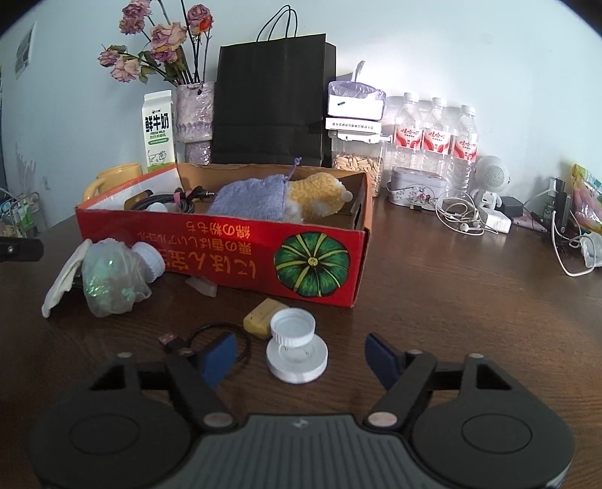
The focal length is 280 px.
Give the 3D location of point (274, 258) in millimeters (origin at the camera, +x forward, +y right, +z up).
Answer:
(221, -22, 10)

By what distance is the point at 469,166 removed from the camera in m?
0.490

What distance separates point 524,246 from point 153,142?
807 mm

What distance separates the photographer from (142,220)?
227 mm

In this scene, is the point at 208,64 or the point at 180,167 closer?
the point at 180,167

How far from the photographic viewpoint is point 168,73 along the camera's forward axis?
49.2 centimetres

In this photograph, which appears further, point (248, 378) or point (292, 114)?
point (292, 114)

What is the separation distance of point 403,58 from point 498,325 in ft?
1.857

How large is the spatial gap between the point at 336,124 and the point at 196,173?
0.257 metres

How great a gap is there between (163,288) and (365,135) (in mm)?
416

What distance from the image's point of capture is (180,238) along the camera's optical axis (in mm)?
230

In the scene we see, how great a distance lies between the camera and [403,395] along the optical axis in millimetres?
66

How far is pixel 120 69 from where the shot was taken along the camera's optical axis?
403 millimetres

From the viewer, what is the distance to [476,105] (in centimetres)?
44.9

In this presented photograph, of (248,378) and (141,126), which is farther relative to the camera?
(141,126)

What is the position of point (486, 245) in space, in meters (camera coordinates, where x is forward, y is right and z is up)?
(0.370, 0.290, 0.041)

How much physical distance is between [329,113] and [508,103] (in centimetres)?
42.8

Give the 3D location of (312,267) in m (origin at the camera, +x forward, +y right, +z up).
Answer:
(0.217, 0.008, 0.003)

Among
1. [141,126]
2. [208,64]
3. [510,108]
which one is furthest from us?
[141,126]

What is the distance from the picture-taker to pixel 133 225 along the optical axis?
0.767 feet

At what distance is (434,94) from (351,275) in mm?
528

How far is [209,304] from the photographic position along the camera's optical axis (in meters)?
0.230

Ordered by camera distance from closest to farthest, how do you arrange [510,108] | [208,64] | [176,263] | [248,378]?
[248,378], [176,263], [510,108], [208,64]
